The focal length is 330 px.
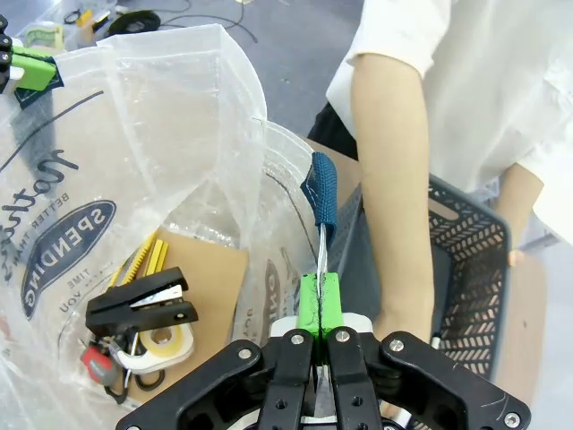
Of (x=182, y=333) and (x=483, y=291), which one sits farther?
(x=483, y=291)

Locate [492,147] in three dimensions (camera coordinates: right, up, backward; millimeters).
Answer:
(324, 119, -444)

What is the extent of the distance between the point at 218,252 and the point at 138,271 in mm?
103

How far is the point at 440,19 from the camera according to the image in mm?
301

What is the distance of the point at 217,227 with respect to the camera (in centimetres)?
39.9

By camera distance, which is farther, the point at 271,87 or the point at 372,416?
the point at 271,87

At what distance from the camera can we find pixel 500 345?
37.6 centimetres

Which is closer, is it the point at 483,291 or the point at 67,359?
the point at 67,359

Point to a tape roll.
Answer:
(166, 344)

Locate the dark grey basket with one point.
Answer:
[474,260]

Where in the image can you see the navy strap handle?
(322, 198)

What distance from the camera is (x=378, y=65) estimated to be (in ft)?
0.98

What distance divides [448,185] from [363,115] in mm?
217

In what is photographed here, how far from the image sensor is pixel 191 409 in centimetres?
7.9

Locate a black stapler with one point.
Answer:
[144,305]

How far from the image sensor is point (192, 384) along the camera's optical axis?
85 millimetres

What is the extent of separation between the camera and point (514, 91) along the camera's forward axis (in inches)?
14.30

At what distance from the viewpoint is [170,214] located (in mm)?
388

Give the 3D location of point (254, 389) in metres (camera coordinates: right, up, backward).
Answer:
(-0.012, -0.056, -0.099)

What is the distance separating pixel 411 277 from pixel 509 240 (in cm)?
27.6
